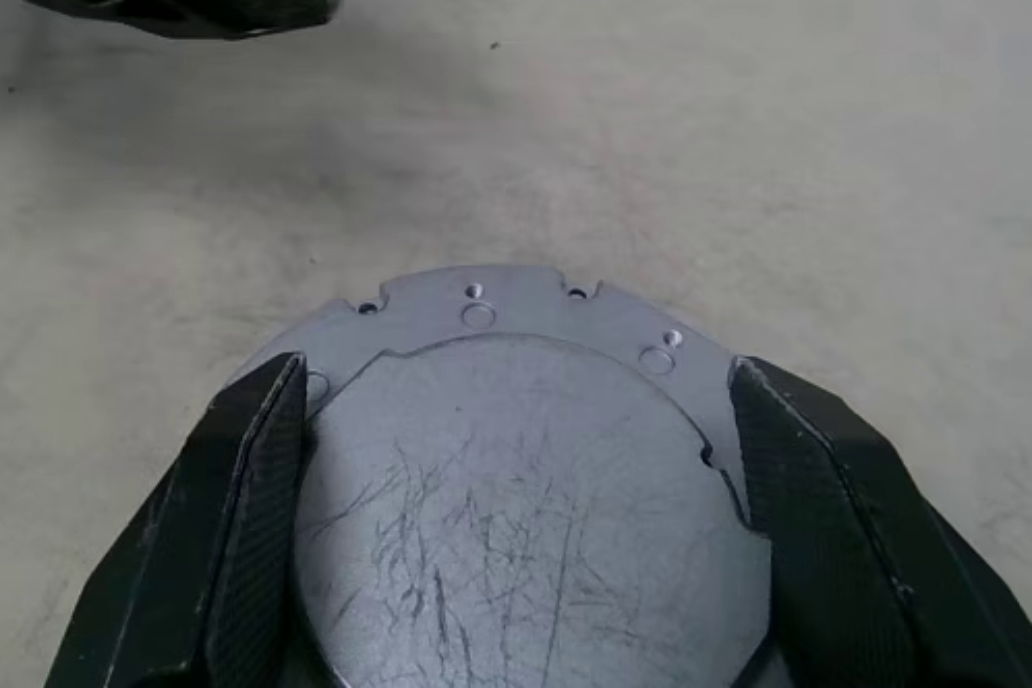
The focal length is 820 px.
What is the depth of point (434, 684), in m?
0.080
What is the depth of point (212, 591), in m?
0.066
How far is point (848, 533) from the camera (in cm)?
7.3
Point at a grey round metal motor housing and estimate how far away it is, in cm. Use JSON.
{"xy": [533, 570], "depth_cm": 8.9}
